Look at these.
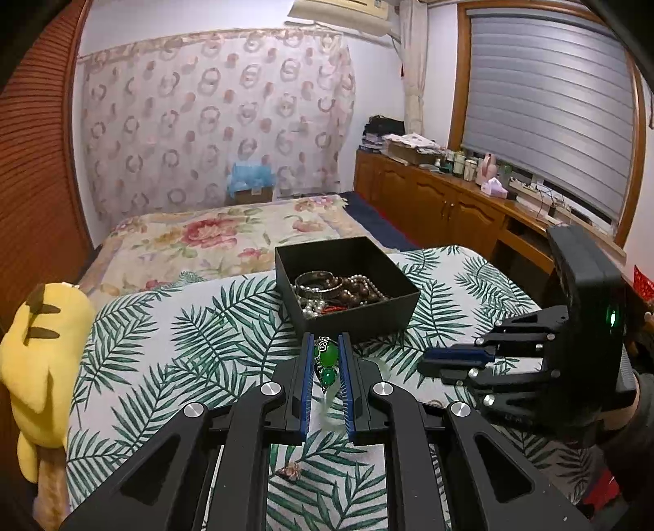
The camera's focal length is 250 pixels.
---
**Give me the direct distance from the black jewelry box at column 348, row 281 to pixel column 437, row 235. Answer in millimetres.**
about 1427 millimeters

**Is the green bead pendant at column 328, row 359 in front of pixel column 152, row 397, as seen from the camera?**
yes

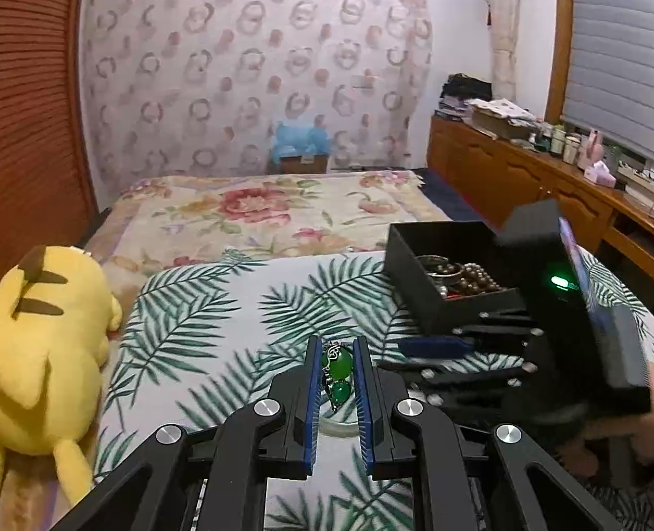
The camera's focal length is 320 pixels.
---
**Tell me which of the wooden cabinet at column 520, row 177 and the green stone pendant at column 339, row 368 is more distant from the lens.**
the wooden cabinet

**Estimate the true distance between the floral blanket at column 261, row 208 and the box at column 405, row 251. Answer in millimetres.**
about 906 millimeters

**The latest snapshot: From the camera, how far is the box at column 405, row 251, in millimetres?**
about 300 millimeters

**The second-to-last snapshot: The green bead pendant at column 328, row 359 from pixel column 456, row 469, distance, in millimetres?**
about 85 millimeters

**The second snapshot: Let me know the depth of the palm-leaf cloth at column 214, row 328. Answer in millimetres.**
about 278 millimeters

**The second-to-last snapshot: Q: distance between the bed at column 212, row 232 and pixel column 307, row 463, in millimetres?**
about 1079 millimeters

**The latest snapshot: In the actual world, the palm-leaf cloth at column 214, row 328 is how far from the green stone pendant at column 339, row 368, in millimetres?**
about 192 millimeters

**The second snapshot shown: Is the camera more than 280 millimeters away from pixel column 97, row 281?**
yes

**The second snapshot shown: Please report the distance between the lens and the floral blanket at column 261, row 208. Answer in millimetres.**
about 1129 millimeters

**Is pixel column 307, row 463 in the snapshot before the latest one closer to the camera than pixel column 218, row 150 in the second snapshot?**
yes

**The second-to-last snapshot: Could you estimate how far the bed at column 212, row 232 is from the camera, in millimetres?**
about 1047 millimeters

